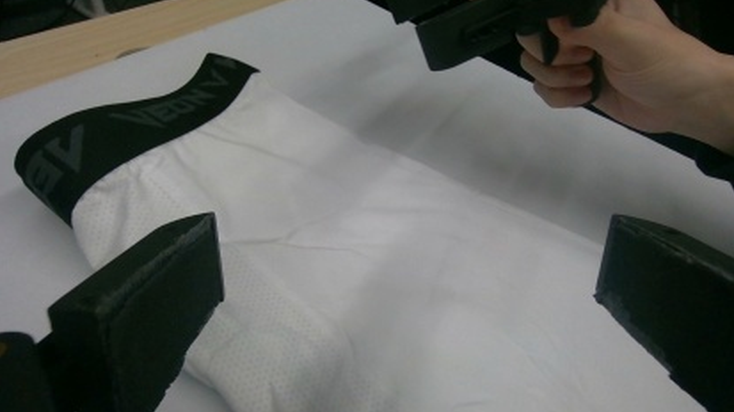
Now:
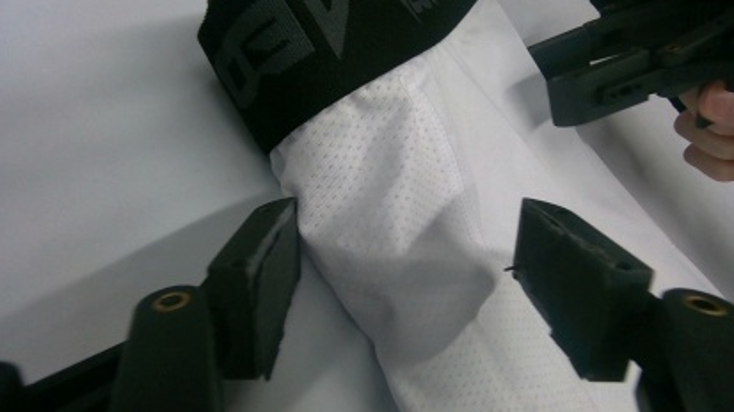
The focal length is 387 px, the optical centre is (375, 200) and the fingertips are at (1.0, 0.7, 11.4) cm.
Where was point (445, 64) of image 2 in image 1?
[197, 141]
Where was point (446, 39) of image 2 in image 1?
[203, 127]
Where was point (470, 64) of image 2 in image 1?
[236, 130]
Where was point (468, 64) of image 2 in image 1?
[234, 131]
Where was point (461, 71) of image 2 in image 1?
[216, 140]
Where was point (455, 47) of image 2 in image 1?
[220, 124]
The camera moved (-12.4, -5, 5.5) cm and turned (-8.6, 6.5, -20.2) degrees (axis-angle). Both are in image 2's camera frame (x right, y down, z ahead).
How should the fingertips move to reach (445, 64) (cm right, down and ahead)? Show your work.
Same point in image 1: (197, 141)
Lens distortion: small
Corrected for the turn = (197, 141) rotated by (8.6, -6.5, 20.2) degrees = (177, 2)
Shift in x = 177 - 445 = -268 px
Pixels from centre = 177 - 375 = -198 px
Depth = (focal length × move right - pixels from centre × move ahead) / shift = (387 × (-12.4) - (-198) × 5.5) / (-268) = (-4798.8 - (-1089)) / (-268) = -3709.8 / (-268) = 13.8 cm
Right of the camera = (x - centre x) × depth / focal length = (445 - 375) × 13.8 / 387 = 2.5 cm
Down from the camera = (y - centre y) × depth / focal length = (64 - 200) × 13.8 / 387 = -4.8 cm
Offset = (right, down, depth) - fingertips = (2.5, -4.8, 13.8) - (1.0, 0.7, 11.4) = (1.5, -5.5, 2.4) cm
Between the fingers? no
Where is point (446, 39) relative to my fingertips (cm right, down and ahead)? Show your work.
Same point in image 1: (203, 127)
Lens distortion: small
Corrected for the turn = (203, 127) rotated by (8.6, -6.5, 20.2) degrees = (189, -11)
Shift in x = 189 - 446 = -257 px
Pixels from centre = 189 - 375 = -186 px
Depth = (focal length × move right - pixels from centre × move ahead) / shift = (387 × (-12.4) - (-186) × 5.5) / (-257) = (-4798.8 - (-1023)) / (-257) = -3775.8 / (-257) = 14.7 cm
Right of the camera = (x - centre x) × depth / focal length = (446 - 375) × 14.7 / 387 = 2.7 cm
Down from the camera = (y - centre y) × depth / focal length = (39 - 200) × 14.7 / 387 = -6.1 cm
Offset = (right, down, depth) - fingertips = (2.7, -6.1, 14.7) - (1.0, 0.7, 11.4) = (1.7, -6.8, 3.3) cm
Between the fingers? no
